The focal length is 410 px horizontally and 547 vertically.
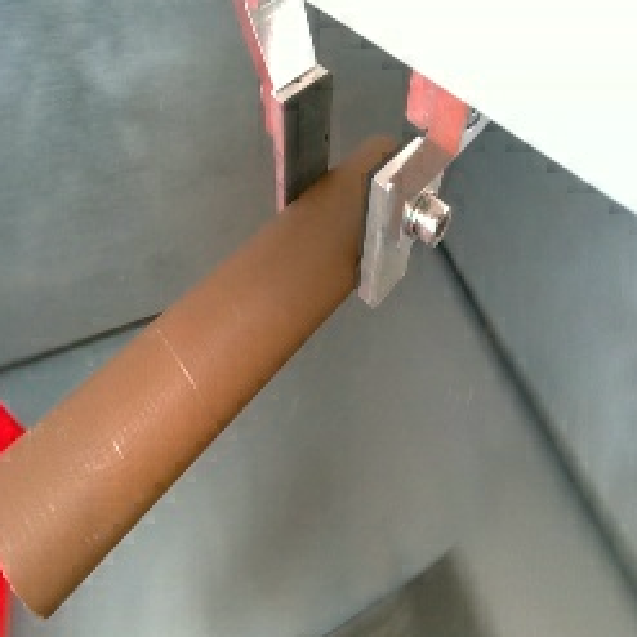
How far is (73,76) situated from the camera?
0.285 m

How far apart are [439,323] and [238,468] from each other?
192mm

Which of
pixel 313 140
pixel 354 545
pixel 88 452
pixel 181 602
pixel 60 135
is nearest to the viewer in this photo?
pixel 88 452

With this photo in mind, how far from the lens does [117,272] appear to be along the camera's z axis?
12.29 inches

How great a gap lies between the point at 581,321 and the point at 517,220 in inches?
3.23

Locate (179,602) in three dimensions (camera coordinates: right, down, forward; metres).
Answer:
(-0.085, 0.130, 0.242)

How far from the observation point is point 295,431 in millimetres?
298

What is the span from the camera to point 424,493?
11.19 inches

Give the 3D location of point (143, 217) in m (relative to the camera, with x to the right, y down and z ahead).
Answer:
(-0.137, -0.059, 0.313)

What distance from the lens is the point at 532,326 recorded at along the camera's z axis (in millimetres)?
326

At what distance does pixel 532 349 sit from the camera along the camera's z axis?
323mm

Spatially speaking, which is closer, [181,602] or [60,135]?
[181,602]

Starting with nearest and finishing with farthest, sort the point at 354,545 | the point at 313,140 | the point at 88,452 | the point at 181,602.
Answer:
the point at 88,452, the point at 313,140, the point at 181,602, the point at 354,545

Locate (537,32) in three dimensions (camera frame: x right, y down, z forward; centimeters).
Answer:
(3.3, -3.3, 6.1)

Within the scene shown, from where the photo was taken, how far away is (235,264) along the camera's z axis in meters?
0.133

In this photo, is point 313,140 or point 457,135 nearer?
point 457,135

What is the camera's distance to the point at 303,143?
0.144m

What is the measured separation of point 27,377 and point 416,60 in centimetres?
33.4

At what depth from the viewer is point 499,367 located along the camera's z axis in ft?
1.106

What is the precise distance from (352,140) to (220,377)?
0.279 metres

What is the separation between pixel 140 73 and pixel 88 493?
10.73 inches

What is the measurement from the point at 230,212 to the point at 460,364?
21.2cm

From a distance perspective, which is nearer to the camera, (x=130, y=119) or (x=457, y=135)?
(x=457, y=135)
